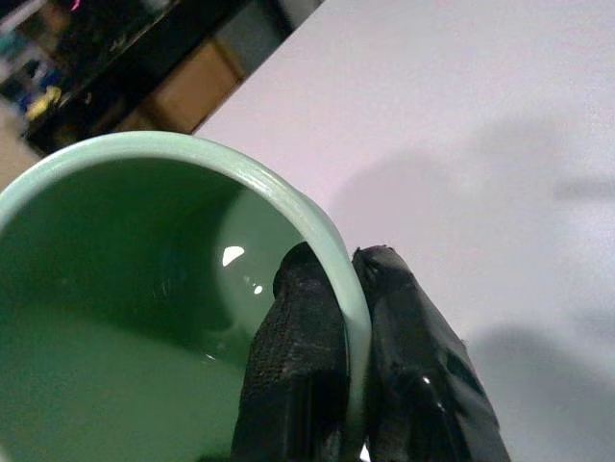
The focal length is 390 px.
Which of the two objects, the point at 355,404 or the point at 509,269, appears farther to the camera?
the point at 509,269

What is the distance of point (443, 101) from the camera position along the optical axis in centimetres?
33.7

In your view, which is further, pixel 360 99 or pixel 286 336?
pixel 360 99

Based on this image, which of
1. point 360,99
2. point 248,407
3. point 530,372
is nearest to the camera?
point 248,407

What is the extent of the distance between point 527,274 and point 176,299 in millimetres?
181

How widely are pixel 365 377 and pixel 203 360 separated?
0.298 ft

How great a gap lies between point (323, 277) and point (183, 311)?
0.295 ft

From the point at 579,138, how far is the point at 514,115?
2.00 inches

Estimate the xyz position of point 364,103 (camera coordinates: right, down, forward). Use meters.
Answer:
(0.054, -0.128, 0.396)

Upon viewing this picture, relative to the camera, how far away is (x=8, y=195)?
6.9 cm

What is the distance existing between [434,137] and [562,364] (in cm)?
19.3

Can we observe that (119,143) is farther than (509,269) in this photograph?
No

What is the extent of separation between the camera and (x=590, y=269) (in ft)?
0.652

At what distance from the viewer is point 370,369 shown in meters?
0.063

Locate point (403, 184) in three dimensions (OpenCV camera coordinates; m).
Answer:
(0.071, -0.035, 0.301)

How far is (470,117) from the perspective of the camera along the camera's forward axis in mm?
308

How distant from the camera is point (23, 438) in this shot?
3.21 inches

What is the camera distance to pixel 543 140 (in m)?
0.261

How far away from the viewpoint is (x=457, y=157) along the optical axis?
28.9 cm

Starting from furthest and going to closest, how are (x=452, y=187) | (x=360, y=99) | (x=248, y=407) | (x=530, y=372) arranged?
(x=360, y=99), (x=452, y=187), (x=530, y=372), (x=248, y=407)

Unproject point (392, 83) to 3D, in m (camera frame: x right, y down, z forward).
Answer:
(0.082, -0.148, 0.394)

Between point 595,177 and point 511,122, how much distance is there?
0.249 feet

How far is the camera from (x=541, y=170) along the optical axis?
24.7 cm
